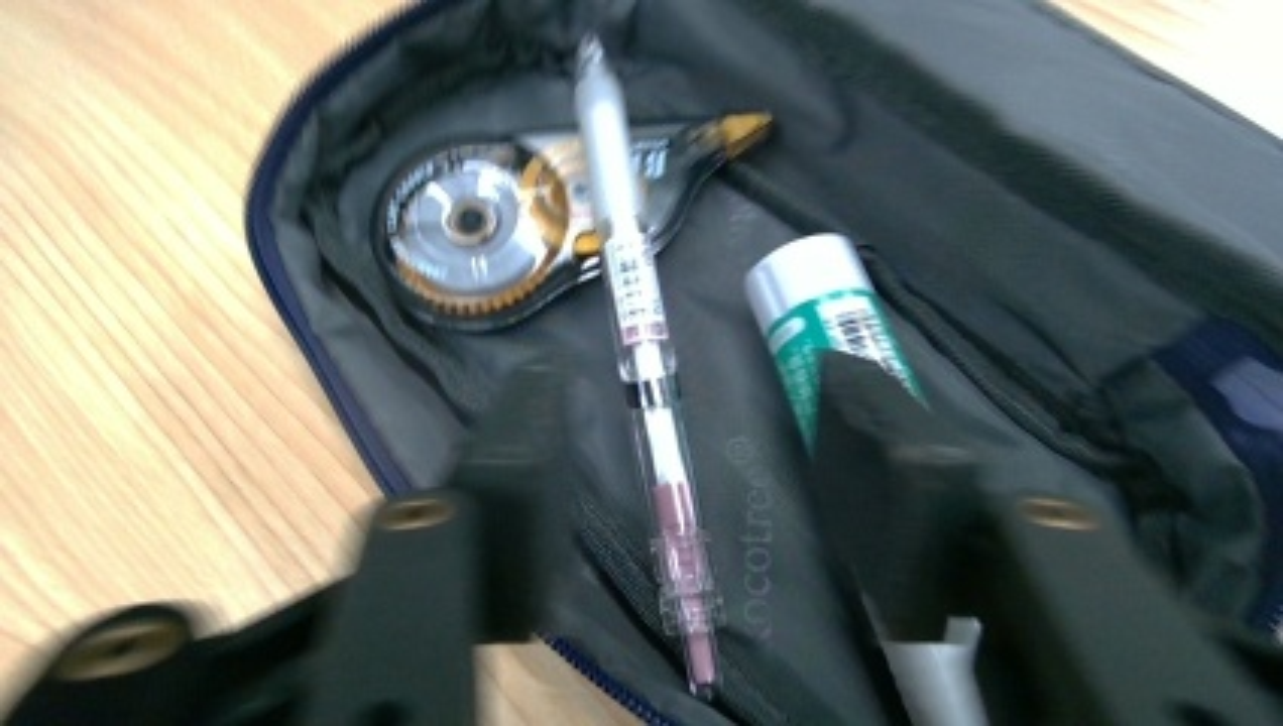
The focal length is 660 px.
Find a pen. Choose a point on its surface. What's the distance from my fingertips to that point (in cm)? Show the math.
Where the fingertips would meet: at (692, 401), depth ≈ 11.2 cm
Pen: at (639, 325), depth ≈ 13.9 cm
Forward = object depth - fingertip depth = 13.9 - 11.2 = 2.7 cm
Right of the fingertips ≈ -0.9 cm
Down from the fingertips ≈ -1.4 cm
Total distance = √(forward² + right² + down²) = √(2.7² + (-0.9)² + (-1.4)²) = 3.2 cm
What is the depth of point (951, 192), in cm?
14.0
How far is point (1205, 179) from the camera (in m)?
0.134
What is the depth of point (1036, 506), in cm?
6.5
